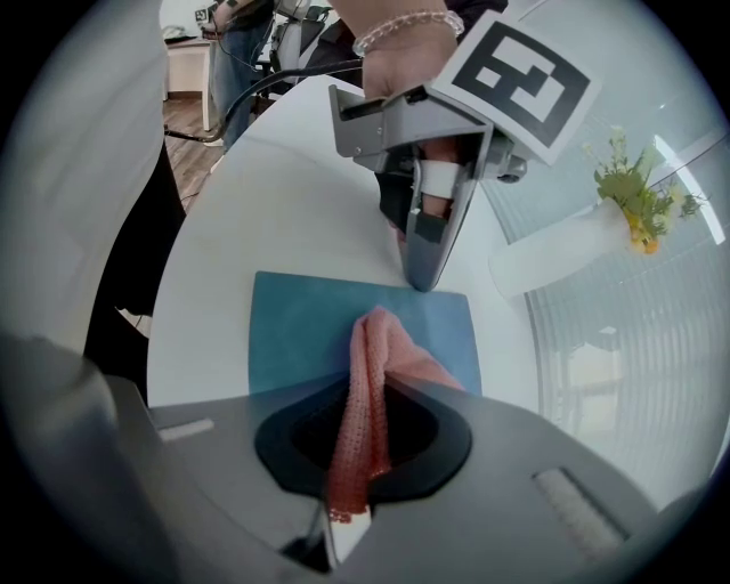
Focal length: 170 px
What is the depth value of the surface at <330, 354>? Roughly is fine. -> Approximately 0.11 meters.
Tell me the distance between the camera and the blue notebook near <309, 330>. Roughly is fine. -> Approximately 0.11 meters.
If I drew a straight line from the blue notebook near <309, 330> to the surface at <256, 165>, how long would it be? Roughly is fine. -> Approximately 0.17 meters.
